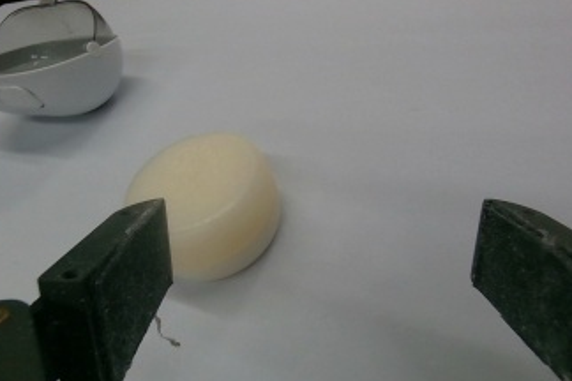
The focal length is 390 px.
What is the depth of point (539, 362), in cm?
11.9
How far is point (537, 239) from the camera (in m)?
0.07
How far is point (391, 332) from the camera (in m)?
0.14
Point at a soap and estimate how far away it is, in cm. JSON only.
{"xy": [212, 205], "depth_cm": 14.8}
